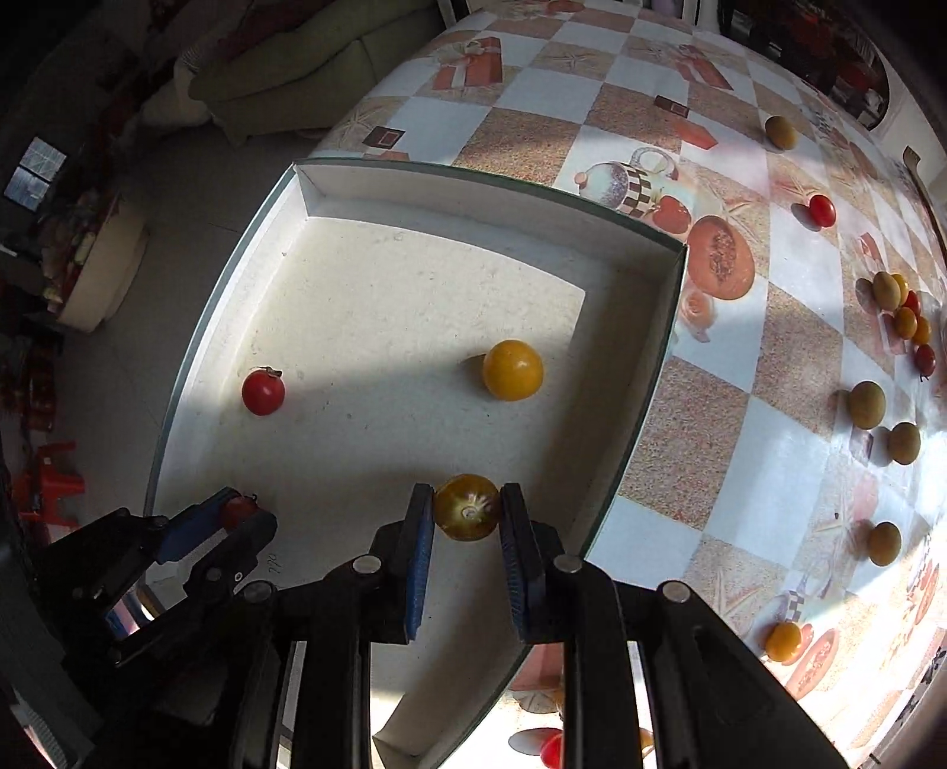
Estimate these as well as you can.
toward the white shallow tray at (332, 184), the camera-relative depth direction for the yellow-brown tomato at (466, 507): farther
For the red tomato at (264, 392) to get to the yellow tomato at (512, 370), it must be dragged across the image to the right.
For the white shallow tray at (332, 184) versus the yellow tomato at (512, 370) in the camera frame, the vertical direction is up.
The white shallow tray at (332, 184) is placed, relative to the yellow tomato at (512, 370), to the left in this shot.
